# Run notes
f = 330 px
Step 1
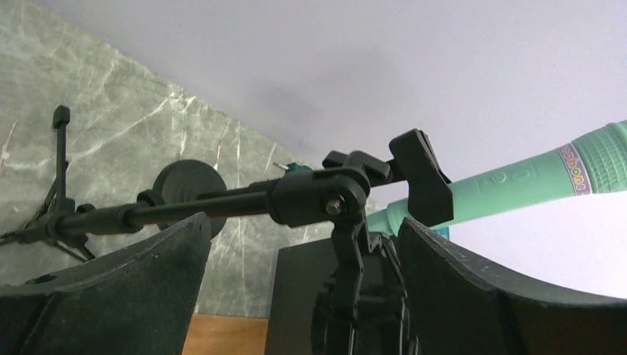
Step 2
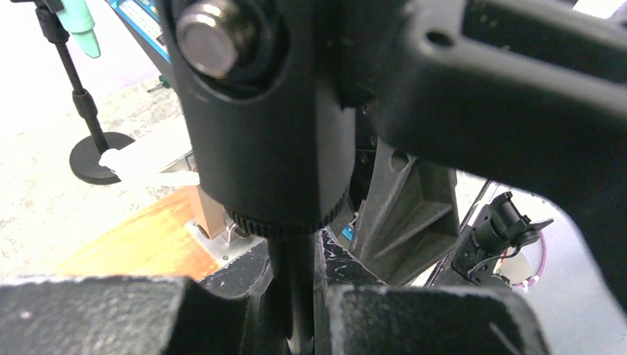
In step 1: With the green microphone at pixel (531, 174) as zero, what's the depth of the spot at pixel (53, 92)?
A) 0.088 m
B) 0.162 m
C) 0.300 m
A
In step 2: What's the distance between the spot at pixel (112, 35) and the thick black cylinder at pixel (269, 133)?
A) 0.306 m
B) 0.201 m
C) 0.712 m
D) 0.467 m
C
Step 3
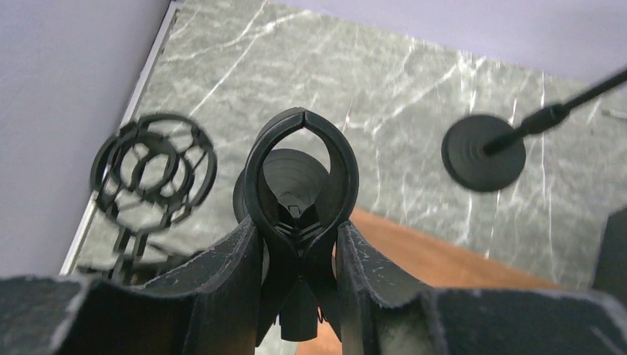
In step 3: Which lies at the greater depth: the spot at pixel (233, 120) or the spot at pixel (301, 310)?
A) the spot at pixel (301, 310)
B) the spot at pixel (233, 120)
B
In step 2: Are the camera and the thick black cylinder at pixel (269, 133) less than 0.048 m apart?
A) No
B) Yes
A
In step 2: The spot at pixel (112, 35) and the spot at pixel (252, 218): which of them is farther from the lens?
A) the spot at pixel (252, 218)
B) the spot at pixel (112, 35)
B
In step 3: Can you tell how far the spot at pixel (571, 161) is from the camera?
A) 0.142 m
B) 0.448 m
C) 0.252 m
B
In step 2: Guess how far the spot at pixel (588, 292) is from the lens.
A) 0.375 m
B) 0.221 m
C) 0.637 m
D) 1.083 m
C
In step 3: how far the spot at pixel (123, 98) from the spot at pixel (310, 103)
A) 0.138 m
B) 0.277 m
B
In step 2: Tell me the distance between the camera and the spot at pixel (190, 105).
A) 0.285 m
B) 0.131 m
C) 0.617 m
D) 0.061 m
D
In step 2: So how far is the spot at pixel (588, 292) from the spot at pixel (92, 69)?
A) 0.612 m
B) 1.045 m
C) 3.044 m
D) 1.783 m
B
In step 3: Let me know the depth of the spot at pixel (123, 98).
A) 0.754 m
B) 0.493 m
B
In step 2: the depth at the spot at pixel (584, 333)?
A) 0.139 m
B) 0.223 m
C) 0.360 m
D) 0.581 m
D
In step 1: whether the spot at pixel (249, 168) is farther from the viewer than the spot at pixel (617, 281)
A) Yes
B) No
B
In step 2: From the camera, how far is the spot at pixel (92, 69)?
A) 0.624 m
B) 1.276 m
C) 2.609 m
A
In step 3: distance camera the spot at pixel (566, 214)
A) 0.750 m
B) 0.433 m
B
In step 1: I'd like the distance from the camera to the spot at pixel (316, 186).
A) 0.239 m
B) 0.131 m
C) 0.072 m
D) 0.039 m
B
